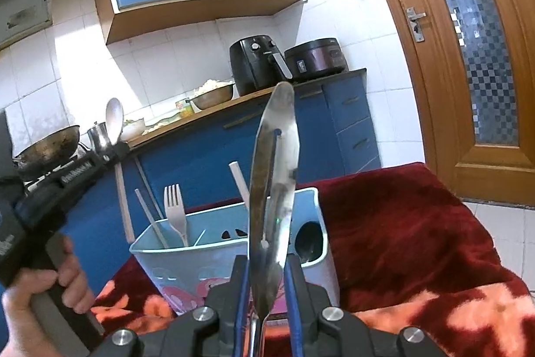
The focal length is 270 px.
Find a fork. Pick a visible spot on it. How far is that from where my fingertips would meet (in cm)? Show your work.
Where the fingertips would meet: at (267, 269), depth ≈ 12.9 cm
Fork: at (176, 207), depth ≈ 27.9 cm
Forward = object depth - fingertip depth = 27.9 - 12.9 = 15.0 cm
Right of the fingertips ≈ -9.7 cm
Down from the fingertips ≈ -2.3 cm
Total distance = sqrt(forward^2 + right^2 + down^2) = sqrt(15.0^2 + (-9.7)^2 + (-2.3)^2) = 18.0 cm
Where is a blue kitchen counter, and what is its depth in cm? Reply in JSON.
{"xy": [308, 119], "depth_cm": 108.3}
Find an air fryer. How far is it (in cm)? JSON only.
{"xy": [256, 63], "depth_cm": 111.4}
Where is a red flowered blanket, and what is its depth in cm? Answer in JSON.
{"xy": [417, 242], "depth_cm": 26.0}
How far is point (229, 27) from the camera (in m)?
1.340
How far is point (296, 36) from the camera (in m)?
1.490
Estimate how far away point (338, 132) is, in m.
1.220
